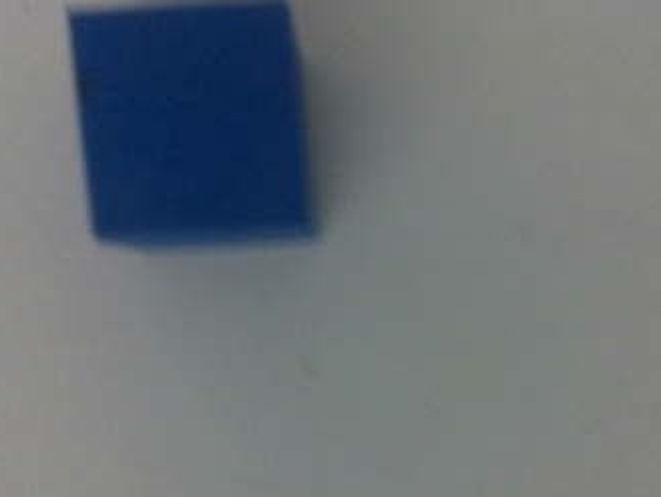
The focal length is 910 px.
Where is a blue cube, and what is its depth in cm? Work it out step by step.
Location: (193, 121)
Opposite edges: (81, 132), (303, 115)
Apparent size = sqrt((303 - 81)**2 + (132 - 115)**2) = 223 px
Real size ~ 5.0 cm
Depth = focal length * real size / apparent size = 910 * 5.0 / 223 = 20.4 cm
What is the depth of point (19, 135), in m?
0.253
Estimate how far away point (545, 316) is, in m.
0.259
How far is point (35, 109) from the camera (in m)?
0.253
